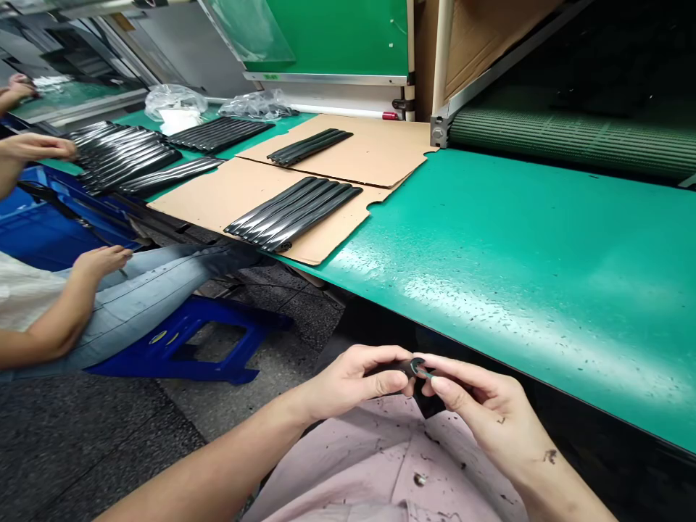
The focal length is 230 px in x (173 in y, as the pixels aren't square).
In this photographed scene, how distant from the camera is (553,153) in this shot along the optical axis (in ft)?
1.232

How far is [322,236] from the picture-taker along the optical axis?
15.90 inches

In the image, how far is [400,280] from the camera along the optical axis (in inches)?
12.58

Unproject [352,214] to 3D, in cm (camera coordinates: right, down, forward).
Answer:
(1.1, -11.2, 42.0)

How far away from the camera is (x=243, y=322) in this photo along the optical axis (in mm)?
1113

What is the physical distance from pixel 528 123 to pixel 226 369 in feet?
4.719

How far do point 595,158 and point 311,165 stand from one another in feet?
1.876

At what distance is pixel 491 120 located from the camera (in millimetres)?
408

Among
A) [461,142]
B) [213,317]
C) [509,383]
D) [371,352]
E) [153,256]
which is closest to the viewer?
[509,383]

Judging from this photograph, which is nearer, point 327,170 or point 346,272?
point 346,272

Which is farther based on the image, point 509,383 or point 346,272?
point 346,272

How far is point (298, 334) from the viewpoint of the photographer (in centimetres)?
126.8

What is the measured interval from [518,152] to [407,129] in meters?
0.315

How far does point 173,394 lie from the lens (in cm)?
134.9

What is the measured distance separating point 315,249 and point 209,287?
5.081ft

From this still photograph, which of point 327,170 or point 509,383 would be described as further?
point 327,170

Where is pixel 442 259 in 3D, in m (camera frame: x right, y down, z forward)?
(0.141, -0.004, 0.325)

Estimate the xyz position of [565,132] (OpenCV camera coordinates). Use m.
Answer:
(0.383, -0.305, 0.343)

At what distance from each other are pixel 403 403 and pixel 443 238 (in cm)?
36.0

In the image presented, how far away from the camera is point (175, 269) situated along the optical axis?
766mm

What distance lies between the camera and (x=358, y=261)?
0.359 metres

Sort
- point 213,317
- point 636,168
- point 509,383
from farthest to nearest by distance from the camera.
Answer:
1. point 213,317
2. point 636,168
3. point 509,383

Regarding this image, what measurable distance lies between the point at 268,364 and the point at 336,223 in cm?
120.0
